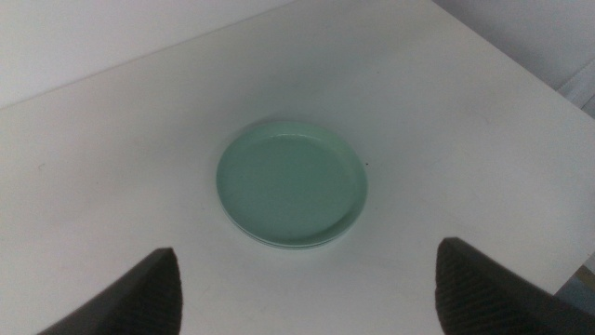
- fingertips to the green bowl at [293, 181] under 70 centimetres?
- Yes
